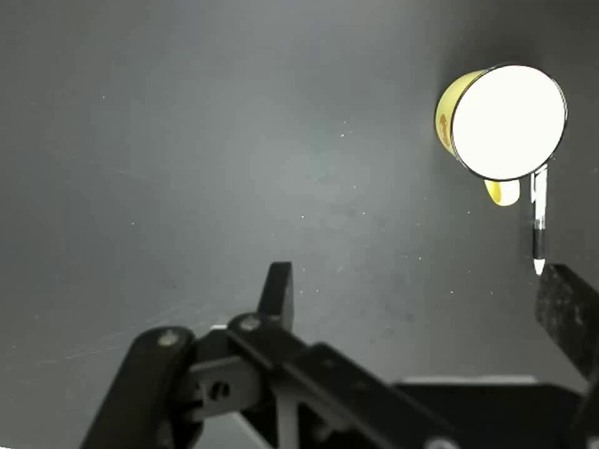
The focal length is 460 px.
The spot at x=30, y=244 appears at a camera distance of 52 centimetres.
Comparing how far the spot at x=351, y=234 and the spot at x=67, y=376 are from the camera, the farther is the spot at x=67, y=376.
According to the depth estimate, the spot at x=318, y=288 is 52 centimetres from the camera.
